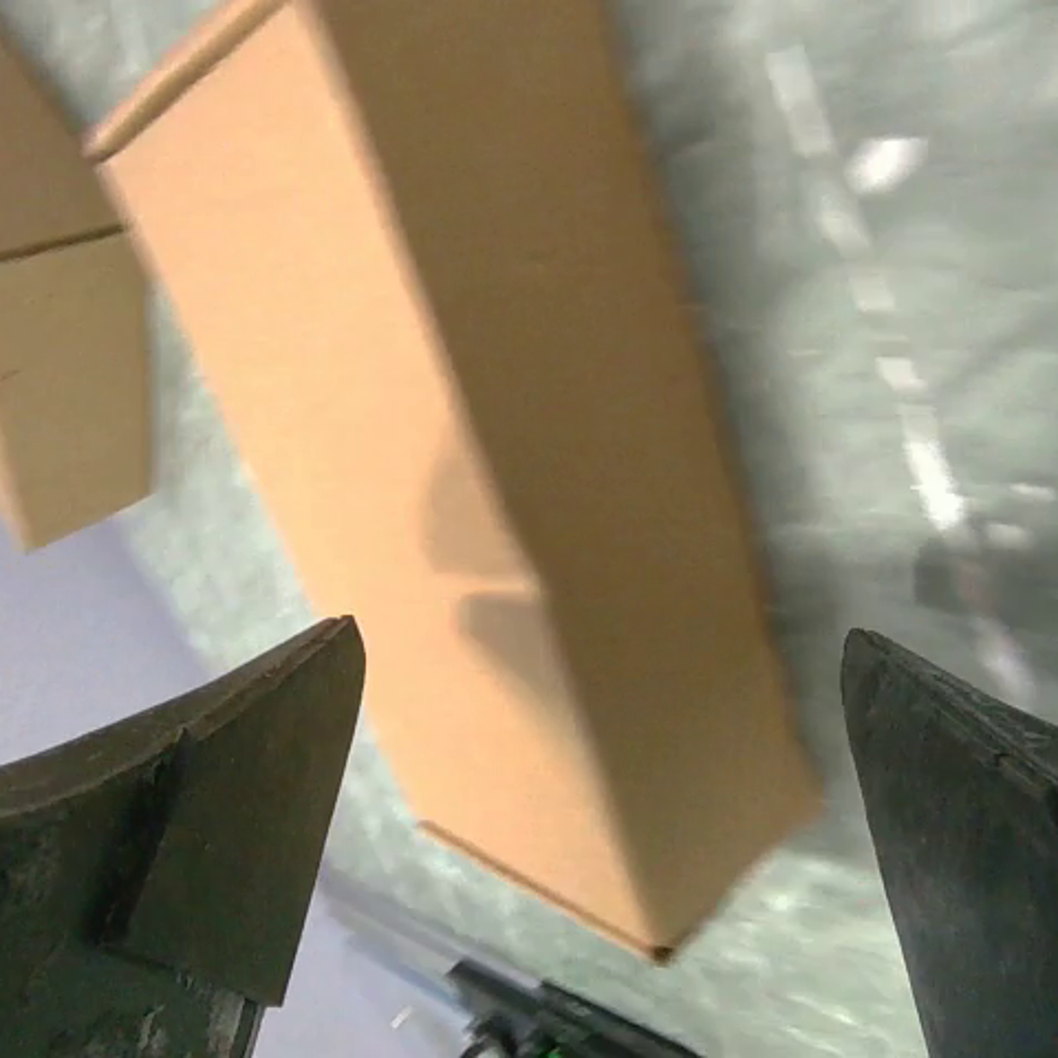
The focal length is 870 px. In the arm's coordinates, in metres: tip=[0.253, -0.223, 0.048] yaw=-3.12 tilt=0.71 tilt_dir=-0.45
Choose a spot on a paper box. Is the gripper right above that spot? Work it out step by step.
Paper box: pixel (25, 285)
Where the gripper would land: (615, 643)
Offset right in the picture ≈ -0.246 m
Offset up in the picture ≈ 0.019 m
Picture right, in the arm's axes = (cos(yaw), sin(yaw)) = (cos(-3.12), sin(-3.12)) = (-1.000, -0.022)
Picture up, in the arm's axes = (-sin(yaw), cos(yaw)) = (0.022, -1.000)
Move = offset right × picture right + offset up × picture up = -0.246 × (-1.000, -0.022) + 0.019 × (0.022, -1.000) = (0.246, -0.014) m
Goal = tip + move = (0.253, -0.223) + (0.246, -0.014) = (0.499, -0.237) m
Distance to move = √(0.246² + (-0.014)²) = 0.246 m
Lined up (within 0.02 m)? 0.246 ≥ 0.02, so no
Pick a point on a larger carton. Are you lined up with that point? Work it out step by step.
Larger carton: pixel (461, 386)
Where the gripper would land: (615, 643)
Offset right in the picture ≈ -0.019 m
Offset up in the picture ≈ 0.046 m
Picture right, in the arm's axes = (cos(yaw), sin(yaw)) = (cos(-3.12), sin(-3.12)) = (-1.000, -0.022)
Picture up, in the arm's axes = (-sin(yaw), cos(yaw)) = (0.022, -1.000)
Move = offset right × picture right + offset up × picture up = -0.019 × (-1.000, -0.022) + 0.046 × (0.022, -1.000) = (0.020, -0.046) m
Goal = tip + move = (0.253, -0.223) + (0.020, -0.046) = (0.273, -0.269) m
Distance to move = √(0.020² + (-0.046)²) = 0.050 m
Lined up (within 0.02 m)? 0.050 ≥ 0.02, so no
